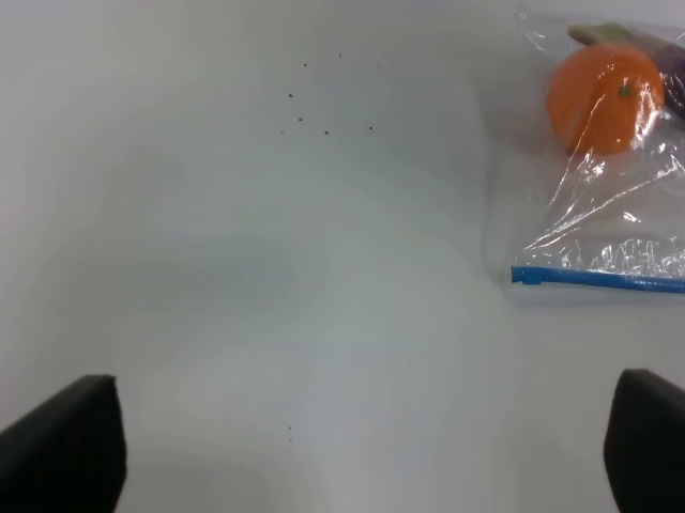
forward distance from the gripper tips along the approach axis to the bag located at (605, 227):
34.6 centimetres.
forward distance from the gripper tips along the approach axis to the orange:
37.7 centimetres.
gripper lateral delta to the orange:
Right by 18.3 centimetres.
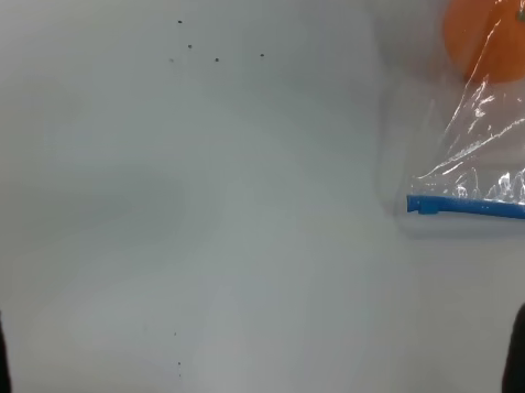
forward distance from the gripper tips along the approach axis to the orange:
37.9 centimetres.
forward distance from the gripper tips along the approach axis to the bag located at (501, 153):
34.9 centimetres.
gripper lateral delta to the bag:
Right by 18.6 centimetres.
